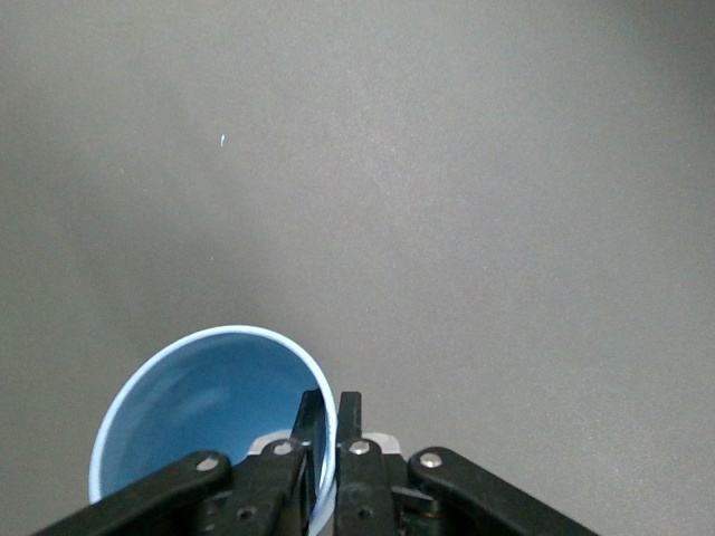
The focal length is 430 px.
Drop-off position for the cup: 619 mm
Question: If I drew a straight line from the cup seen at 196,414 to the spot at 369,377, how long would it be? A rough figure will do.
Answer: about 11 centimetres

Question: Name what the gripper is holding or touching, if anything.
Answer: The rim of a blue cup

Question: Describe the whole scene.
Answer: A black gripper with visible screws reaches in from the bottom edge, with one finger inside a blue cup and the other outside it. The cup has a pale rim and looks empty. The rest of the view is a mostly bare grey surface.

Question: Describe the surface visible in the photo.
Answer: It is a plain, smooth grey surface with a few tiny specks.

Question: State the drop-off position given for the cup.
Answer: 619 mm

